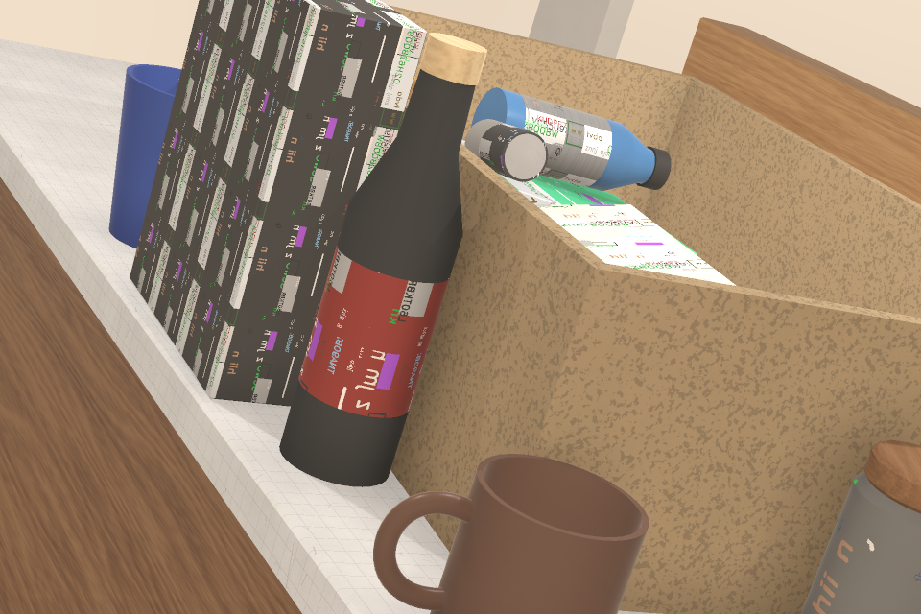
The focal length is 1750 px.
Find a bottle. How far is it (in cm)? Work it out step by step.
Position in the image: (579, 143)
Edges: (561, 179), (581, 111)
Size in the image = √((581 - 561)² + (179 - 111)²) = 71 px
Physical size ≈ 5.0 cm
Distance from the camera = focal length · physical size / size in the image = 1750 · 5.0 / 71 = 123.2 cm
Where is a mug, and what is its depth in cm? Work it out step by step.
Position in the image: (522, 547)
Edges: (376, 533), (645, 533)
Size in the image = 645 - 376 = 269 px
Physical size ≈ 11.5 cm
Distance from the camera = focal length · physical size / size in the image = 1750 · 11.5 / 269 = 74.8 cm
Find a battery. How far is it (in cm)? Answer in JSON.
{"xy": [507, 149], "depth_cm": 112.3}
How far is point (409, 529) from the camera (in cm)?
87.2
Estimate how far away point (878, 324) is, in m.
0.845
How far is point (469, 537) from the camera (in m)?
0.749
